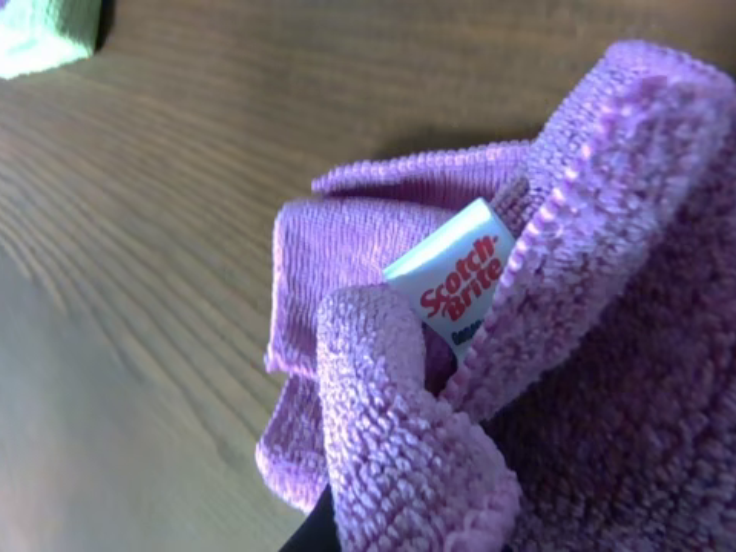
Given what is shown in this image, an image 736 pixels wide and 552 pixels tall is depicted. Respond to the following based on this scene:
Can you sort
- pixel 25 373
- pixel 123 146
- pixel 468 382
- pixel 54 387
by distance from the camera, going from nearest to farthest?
pixel 468 382 → pixel 123 146 → pixel 54 387 → pixel 25 373

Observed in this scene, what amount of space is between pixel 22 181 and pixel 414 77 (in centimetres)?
32.6

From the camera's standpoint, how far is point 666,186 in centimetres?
7.7

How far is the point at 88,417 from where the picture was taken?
11.71 inches

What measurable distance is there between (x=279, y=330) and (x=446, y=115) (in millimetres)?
85

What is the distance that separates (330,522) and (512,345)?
4.4 centimetres

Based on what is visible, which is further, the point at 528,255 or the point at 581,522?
the point at 581,522

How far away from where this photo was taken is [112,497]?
0.280 meters

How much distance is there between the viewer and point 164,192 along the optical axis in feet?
0.801

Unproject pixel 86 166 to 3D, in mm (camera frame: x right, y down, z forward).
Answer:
(-163, -64, 296)

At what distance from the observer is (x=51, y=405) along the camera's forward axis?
0.330m

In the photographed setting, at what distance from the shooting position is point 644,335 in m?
0.099

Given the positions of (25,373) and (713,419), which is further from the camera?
(25,373)

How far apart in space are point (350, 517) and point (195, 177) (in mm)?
198

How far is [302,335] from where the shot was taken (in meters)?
0.157

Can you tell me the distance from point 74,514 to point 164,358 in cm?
14.9

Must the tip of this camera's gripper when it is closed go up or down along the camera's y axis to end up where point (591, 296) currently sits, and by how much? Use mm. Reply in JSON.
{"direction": "up", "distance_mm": 31}

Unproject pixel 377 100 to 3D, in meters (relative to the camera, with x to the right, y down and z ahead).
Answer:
(0.004, -0.058, 0.165)

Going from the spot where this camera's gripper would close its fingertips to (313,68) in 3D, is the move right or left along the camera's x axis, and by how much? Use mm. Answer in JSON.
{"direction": "left", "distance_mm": 24}

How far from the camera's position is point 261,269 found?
20.0 cm

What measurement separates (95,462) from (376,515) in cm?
29.0

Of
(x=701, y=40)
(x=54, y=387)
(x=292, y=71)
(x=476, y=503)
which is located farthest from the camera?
(x=54, y=387)

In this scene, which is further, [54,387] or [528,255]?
[54,387]

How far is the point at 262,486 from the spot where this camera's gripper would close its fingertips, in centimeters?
12.7

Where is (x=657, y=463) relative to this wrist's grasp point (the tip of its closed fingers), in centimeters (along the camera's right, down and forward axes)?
(5.3, 0.3, 0.2)

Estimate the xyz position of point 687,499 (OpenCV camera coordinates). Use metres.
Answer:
(0.062, 0.044, 0.093)

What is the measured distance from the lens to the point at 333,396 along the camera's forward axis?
3.08 inches
